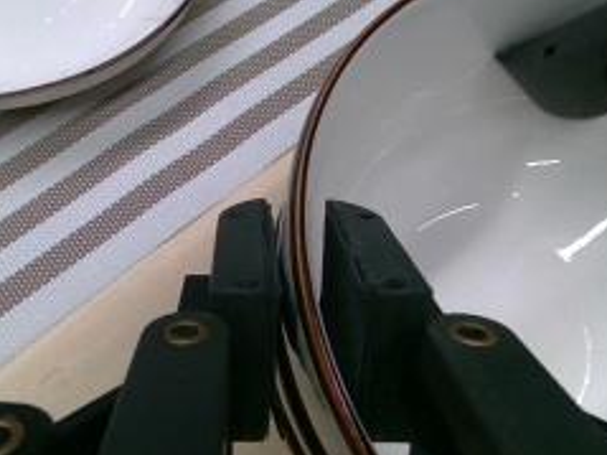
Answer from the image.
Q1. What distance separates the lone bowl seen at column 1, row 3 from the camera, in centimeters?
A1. 24.3

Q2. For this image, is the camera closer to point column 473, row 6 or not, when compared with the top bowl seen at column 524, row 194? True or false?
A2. True

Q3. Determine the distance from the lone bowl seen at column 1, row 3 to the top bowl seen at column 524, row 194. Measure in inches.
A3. 9.5

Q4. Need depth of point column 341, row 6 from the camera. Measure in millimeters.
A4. 269

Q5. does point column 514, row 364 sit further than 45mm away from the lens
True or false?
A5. True

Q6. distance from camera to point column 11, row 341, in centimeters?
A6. 18.5

